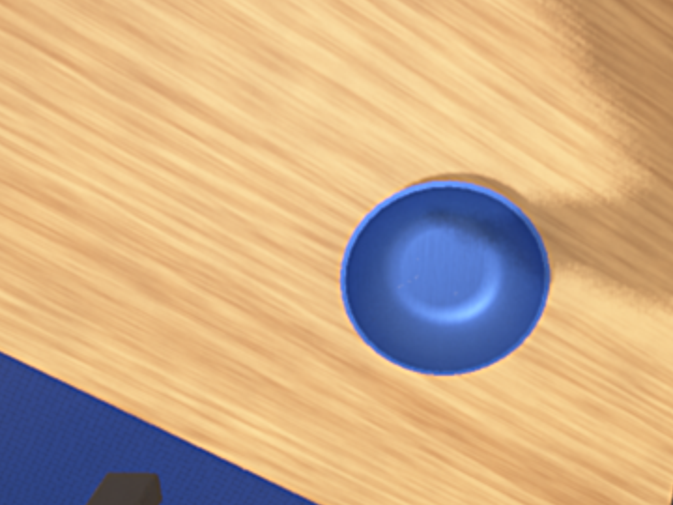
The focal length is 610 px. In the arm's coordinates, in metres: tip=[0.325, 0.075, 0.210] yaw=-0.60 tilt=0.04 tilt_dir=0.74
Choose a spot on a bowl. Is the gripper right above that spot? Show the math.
Bowl: at (445, 277)
Going straight down, the gripper lands at: (414, 197)
Offset right in the image ~ 0.018 m
Offset up in the image ~ -0.055 m
Image right, in the arm's axes = (cos(yaw), sin(yaw)) = (cos(-0.60), sin(-0.60)) = (0.825, -0.565)
Image up, in the arm's axes = (-sin(yaw), cos(yaw)) = (0.565, 0.825)
Move = offset right * image right + offset up * image up = 0.018 * (0.825, -0.565) + (-0.055) * (0.565, 0.825) = (-0.016, -0.056) m
New position = tip + move = (0.325, 0.075) + (-0.016, -0.056) = (0.309, 0.019) m
Distance to move = sqrt((-0.016)**2 + (-0.056)**2) = 0.058 m
Lined up (within 0.02 m)? 0.058 >= 0.02, so no
